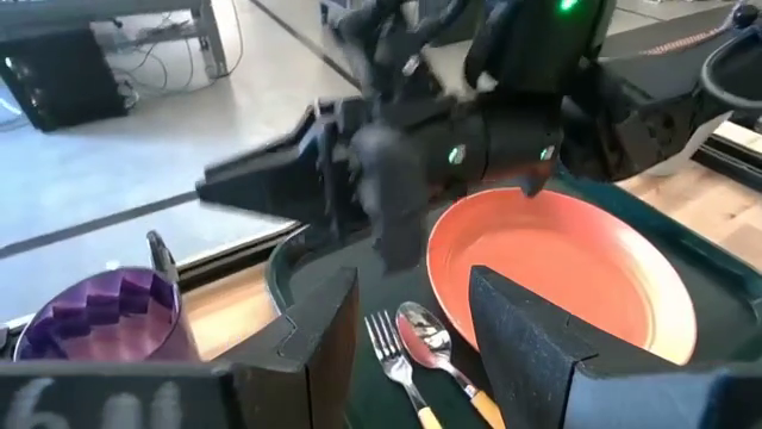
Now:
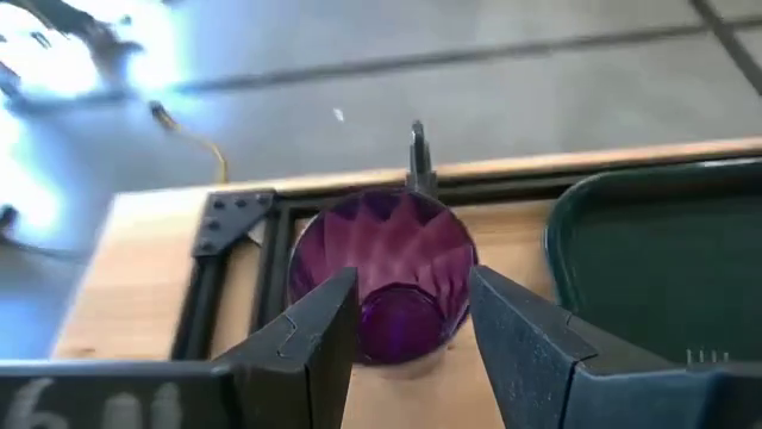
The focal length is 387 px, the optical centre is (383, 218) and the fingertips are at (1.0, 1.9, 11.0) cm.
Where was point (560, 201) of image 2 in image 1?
[271, 261]
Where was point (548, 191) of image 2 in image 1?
[260, 256]
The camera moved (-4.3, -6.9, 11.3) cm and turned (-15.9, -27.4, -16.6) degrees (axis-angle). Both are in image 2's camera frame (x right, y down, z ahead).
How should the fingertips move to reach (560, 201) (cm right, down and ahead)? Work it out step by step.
Same point in image 1: (271, 261)
Lens distortion: small
With the camera's turn undone = (271, 261) rotated by (15.9, 27.4, 16.6) degrees = (467, 146)
Parallax in x = 467 - 560 = -93 px
Pixels from centre = 467 - 383 = 84 px
Depth = (focal length * move right - pixels from centre * move ahead) / parallax = (387 * (-4.3) - 84 * 11.3) / (-93) = (-1664.1 - 949.2) / (-93) = -2613.3 / (-93) = 28.1 cm
Right of the camera = (x - centre x) * depth / focal length = (560 - 383) * 28.1 / 387 = 12.9 cm
Down from the camera = (y - centre y) * depth / focal length = (201 - 218) * 28.1 / 387 = -1.2 cm
From the fingertips = (right, down, depth) - fingertips = (12.9, -1.2, 28.1) - (1.0, 1.9, 11.0) = (11.9, -3.1, 17.1) cm
Between the fingers? no
